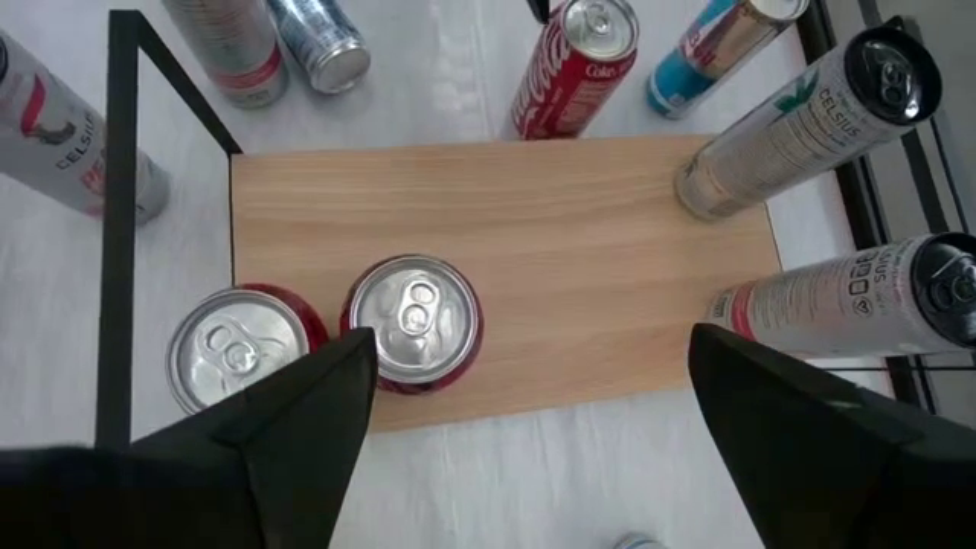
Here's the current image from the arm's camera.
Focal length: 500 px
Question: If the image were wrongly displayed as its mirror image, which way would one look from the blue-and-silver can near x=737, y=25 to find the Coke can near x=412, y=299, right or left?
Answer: Right.

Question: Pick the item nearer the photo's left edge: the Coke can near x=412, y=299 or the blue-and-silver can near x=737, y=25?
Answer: The Coke can.

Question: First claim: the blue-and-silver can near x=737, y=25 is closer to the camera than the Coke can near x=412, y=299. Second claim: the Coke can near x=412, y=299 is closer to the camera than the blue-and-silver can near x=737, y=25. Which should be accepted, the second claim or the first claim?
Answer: The second claim.

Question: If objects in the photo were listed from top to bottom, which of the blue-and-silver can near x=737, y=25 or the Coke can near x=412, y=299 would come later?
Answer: The Coke can.

